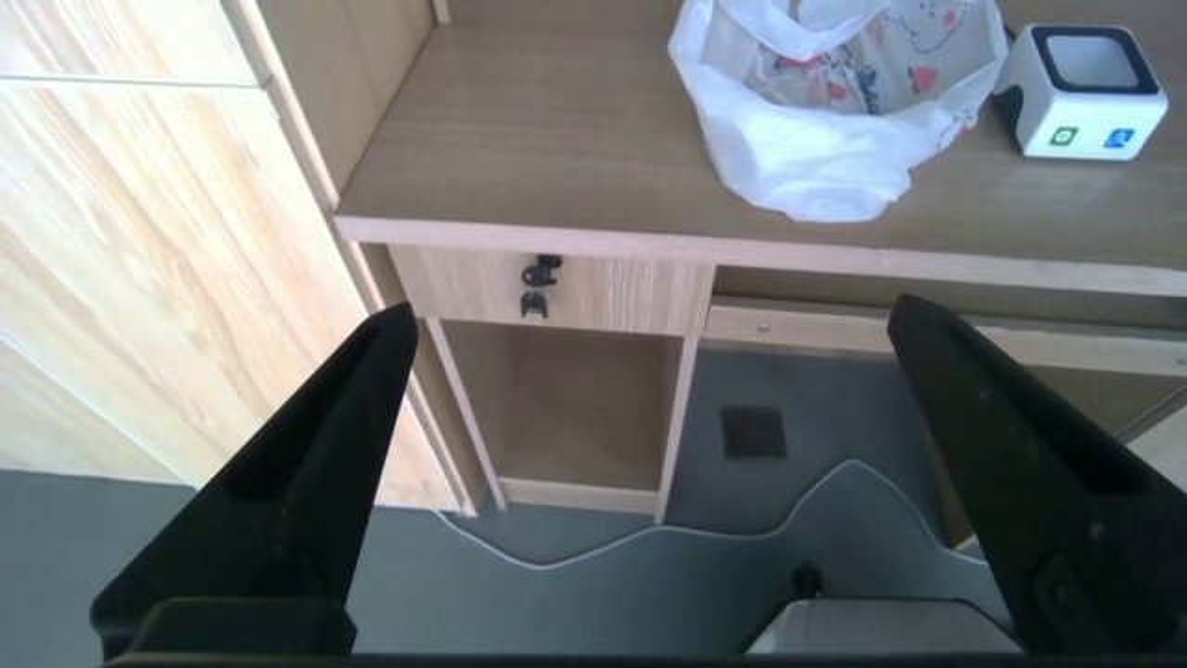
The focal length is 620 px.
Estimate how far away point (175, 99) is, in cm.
43.6
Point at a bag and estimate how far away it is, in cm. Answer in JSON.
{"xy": [839, 86], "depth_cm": 61.5}
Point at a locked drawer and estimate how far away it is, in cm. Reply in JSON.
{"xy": [485, 286], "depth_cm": 57.3}
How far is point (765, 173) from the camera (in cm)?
48.1
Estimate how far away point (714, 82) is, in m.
0.484
